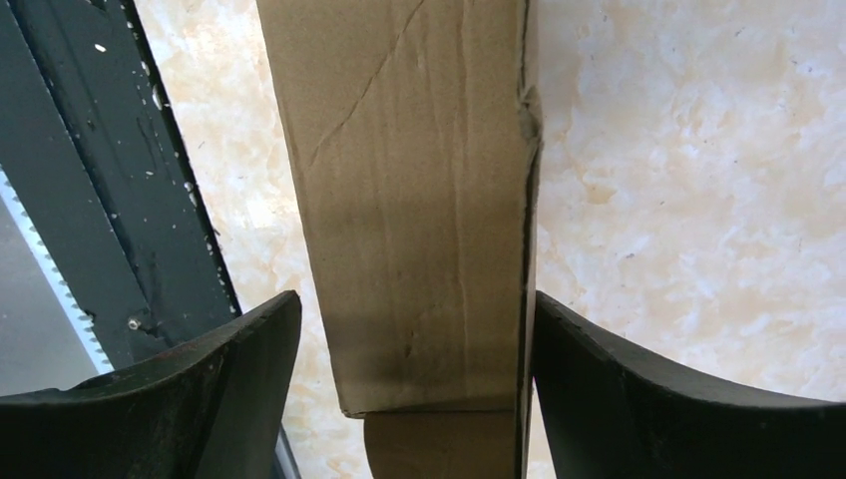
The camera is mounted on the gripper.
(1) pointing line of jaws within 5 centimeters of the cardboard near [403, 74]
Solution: no
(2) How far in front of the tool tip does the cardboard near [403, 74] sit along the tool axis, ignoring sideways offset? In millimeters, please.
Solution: 9 millimeters
